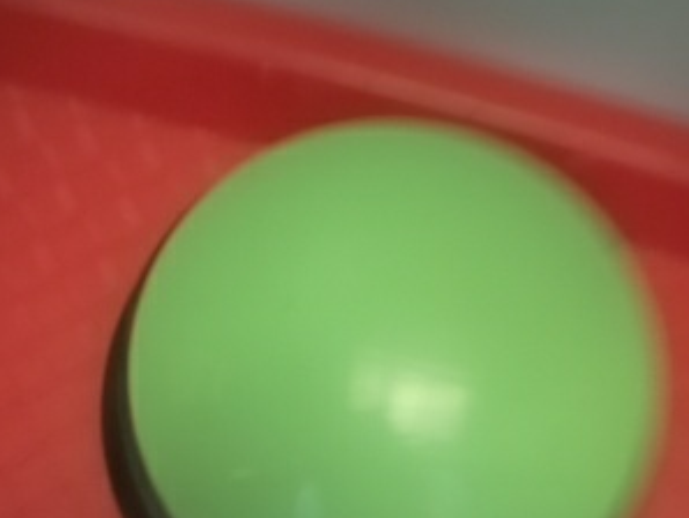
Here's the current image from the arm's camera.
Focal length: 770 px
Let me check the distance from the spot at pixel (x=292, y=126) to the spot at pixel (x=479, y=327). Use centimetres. 6.4 cm
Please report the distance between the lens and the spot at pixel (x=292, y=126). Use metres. 0.146 m
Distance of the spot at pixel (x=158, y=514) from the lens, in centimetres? 9.8 cm
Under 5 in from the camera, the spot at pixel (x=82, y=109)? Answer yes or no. no
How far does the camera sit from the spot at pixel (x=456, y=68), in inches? 5.6 in
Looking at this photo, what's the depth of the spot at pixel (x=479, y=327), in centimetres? 9.8 cm
